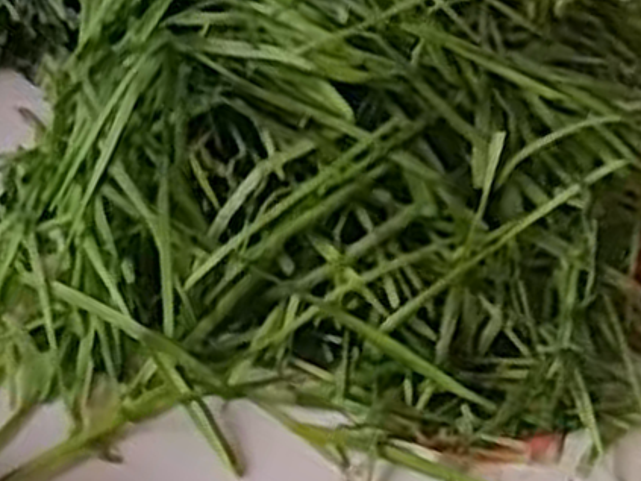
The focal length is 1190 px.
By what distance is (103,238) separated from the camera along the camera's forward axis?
22.22 inches

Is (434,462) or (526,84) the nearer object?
(434,462)

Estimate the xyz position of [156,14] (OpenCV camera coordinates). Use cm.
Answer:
(-8.3, -11.4, 60.2)

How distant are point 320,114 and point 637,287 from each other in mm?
162

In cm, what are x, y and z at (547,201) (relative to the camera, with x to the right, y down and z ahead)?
(10.3, -1.7, 54.6)

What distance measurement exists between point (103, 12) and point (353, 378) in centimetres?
22.9

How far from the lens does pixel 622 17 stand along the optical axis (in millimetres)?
708

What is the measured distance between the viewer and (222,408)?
1.732 ft

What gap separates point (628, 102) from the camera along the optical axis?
1.901 ft

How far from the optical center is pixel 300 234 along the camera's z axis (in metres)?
0.542

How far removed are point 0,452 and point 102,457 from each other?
46mm

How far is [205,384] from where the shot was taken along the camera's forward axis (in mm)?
532

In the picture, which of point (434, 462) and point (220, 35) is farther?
point (220, 35)

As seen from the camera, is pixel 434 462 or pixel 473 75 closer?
pixel 434 462

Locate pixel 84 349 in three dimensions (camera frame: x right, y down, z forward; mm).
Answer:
(-110, 51, 547)

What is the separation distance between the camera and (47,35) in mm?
752

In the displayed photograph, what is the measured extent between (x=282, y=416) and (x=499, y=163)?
0.151 metres

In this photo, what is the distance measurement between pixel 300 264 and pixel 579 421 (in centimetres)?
14.1

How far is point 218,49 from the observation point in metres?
0.569

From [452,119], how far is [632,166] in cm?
8.5

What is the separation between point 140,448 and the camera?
0.512m
